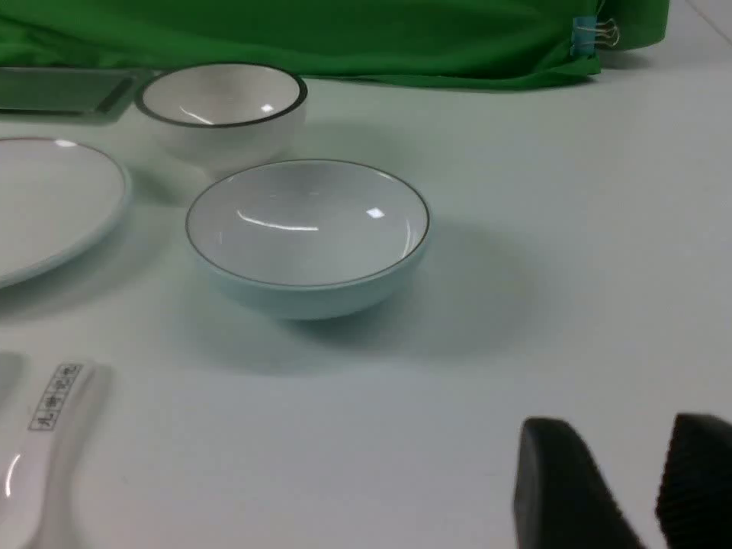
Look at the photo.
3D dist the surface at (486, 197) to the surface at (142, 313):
9 inches
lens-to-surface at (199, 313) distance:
14 inches
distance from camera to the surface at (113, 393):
12 inches
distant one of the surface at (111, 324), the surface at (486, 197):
the surface at (486, 197)
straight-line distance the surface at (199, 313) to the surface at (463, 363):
6 inches
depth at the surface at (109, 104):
23 inches
